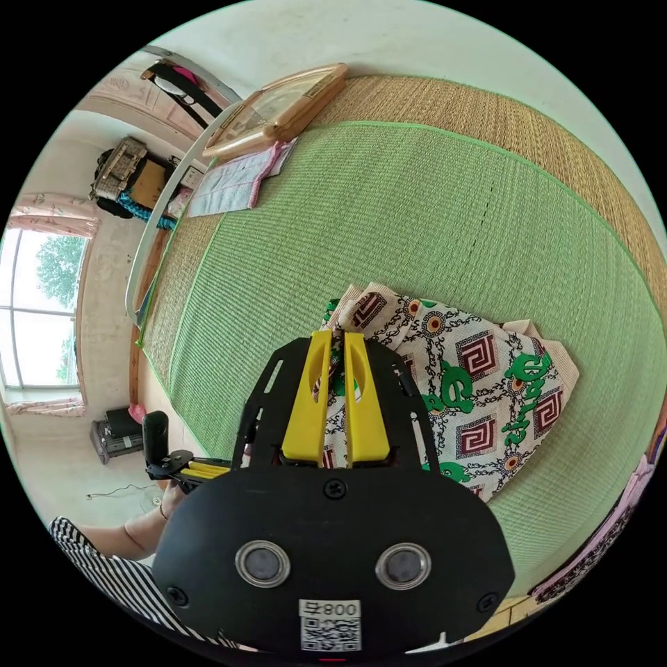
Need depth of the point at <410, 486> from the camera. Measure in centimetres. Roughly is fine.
4 cm.
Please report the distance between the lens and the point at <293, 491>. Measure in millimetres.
43 mm.
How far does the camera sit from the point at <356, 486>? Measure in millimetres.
45 mm.
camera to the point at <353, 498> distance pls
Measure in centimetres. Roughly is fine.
4 cm.
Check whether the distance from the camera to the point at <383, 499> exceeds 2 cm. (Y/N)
Y.
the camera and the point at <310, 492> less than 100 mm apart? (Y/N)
Y.
